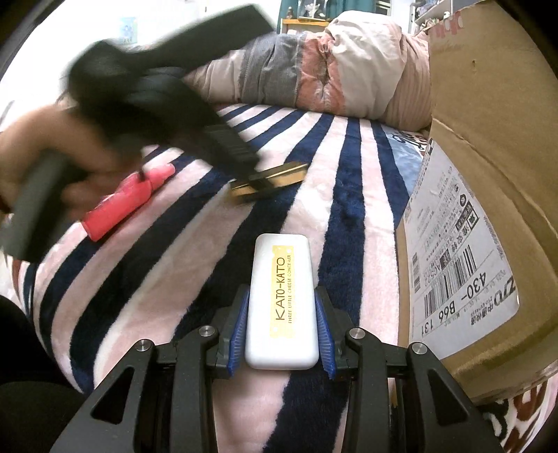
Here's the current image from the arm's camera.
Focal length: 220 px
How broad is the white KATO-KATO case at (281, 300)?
approximately 3.4 centimetres
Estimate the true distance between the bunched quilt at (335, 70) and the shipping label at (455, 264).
approximately 52.6 centimetres
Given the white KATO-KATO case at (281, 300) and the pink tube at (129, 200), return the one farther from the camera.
the pink tube
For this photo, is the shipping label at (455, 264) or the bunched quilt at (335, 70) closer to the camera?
the shipping label
